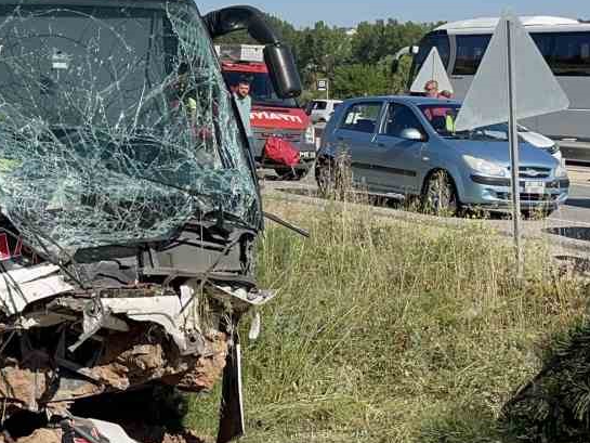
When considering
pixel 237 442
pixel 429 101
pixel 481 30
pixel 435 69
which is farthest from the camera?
pixel 481 30

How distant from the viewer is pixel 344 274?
9718 mm

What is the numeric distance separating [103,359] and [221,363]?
679mm

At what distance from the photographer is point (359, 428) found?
7974mm

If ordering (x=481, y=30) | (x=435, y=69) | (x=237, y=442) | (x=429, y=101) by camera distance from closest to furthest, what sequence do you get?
(x=237, y=442)
(x=429, y=101)
(x=435, y=69)
(x=481, y=30)

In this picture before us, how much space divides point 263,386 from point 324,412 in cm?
54

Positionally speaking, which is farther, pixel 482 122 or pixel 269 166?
pixel 269 166

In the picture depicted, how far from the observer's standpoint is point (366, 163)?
18.2 metres

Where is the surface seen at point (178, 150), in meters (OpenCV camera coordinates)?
(-0.69, -0.42, 7.17)

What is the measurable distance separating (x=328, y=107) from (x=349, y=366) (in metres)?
28.7

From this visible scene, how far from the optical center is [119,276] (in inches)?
251

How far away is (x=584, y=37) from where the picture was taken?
31976mm

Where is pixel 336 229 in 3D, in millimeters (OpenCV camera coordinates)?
(338, 63, 10675)

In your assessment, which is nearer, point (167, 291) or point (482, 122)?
point (167, 291)

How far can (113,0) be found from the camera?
749 cm

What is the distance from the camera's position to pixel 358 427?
7.99 metres

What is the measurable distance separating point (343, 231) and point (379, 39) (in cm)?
6843

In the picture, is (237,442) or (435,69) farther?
(435,69)

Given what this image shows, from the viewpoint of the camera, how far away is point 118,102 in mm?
7221

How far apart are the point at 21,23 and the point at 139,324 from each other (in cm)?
204

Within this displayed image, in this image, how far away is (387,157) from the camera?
58.6ft

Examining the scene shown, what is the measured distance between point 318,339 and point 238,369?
79.4 inches

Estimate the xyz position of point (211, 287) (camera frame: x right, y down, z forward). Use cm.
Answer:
(-46, 36, 672)
